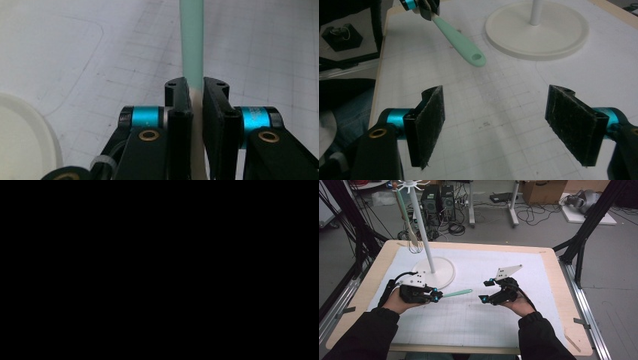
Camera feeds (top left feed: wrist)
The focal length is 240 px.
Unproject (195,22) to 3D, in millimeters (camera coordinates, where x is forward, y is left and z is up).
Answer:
(115, -17, 33)

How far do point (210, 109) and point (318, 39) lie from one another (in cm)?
26.2

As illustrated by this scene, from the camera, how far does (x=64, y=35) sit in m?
0.302

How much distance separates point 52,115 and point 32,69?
0.231 feet

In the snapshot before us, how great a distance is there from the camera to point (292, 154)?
0.202 feet

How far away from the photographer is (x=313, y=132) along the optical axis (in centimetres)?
21.1

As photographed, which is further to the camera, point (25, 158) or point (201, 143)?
point (25, 158)

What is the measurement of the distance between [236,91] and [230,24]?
0.100 meters

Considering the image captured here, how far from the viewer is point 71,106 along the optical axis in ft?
0.800

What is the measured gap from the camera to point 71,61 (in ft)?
0.909

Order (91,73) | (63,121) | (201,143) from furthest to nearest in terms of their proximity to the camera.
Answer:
(91,73) → (63,121) → (201,143)

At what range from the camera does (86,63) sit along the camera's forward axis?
0.274 m

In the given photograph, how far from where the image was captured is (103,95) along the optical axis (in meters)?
0.249

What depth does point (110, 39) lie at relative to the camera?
0.293 m

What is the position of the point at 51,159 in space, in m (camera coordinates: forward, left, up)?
(0.205, 0.091, -0.059)

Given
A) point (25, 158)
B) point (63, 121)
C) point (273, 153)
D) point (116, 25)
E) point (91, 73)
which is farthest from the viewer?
point (116, 25)

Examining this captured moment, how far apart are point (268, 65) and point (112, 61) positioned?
17.4cm

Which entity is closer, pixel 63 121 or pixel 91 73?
pixel 63 121

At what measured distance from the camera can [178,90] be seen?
0.304ft

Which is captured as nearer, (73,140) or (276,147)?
(276,147)

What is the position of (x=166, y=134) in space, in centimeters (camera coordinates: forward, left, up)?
(7.0, -0.2, -1.3)

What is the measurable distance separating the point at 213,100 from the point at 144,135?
30 millimetres

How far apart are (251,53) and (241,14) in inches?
2.63
